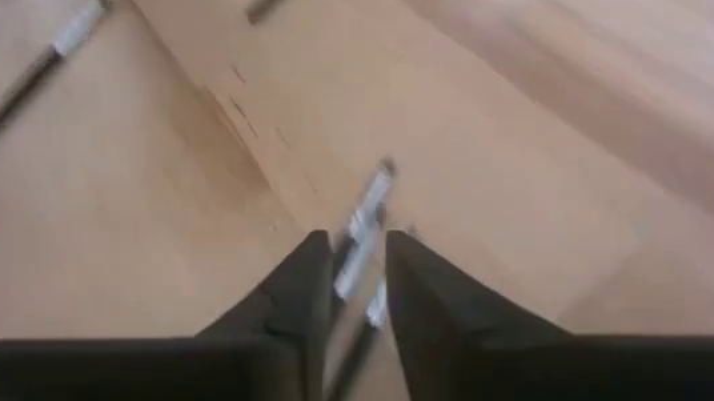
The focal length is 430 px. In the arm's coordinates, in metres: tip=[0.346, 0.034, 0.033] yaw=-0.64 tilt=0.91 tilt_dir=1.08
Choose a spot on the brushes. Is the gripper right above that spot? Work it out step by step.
Brushes: at (364, 243)
Going straight down, the gripper lands at: (375, 299)
Offset right in the image ≈ -0.003 m
Offset up in the image ≈ 0.020 m
Image right, in the arm's axes = (cos(yaw), sin(yaw)) = (cos(-0.64), sin(-0.64)) = (0.802, -0.597)
Image up, in the arm's axes = (-sin(yaw), cos(yaw)) = (0.597, 0.802)
Move = offset right × image right + offset up × image up = -0.003 × (0.802, -0.597) + 0.020 × (0.597, 0.802) = (0.010, 0.018) m
New position = tip + move = (0.346, 0.034) + (0.010, 0.018) = (0.356, 0.052) m
Distance to move = √(0.010² + 0.018²) = 0.021 m
Lined up (within 0.02 m)? 0.021 ≥ 0.02, so no
